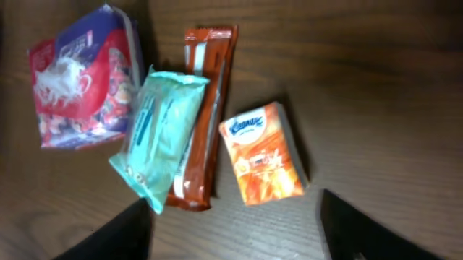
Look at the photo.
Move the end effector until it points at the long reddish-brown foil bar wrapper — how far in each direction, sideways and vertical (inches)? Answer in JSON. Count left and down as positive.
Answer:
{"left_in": 0.5, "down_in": -0.7}
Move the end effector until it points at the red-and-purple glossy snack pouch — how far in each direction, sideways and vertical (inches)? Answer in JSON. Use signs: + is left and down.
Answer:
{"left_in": 5.6, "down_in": -0.6}
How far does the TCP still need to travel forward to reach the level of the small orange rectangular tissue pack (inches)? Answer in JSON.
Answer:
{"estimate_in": 3.3}
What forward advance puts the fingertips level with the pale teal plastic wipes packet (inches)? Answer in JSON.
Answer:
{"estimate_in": 4.2}
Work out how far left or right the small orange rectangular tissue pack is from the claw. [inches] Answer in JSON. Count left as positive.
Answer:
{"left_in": -1.0}
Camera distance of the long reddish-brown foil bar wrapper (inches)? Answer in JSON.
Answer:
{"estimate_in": 8.3}
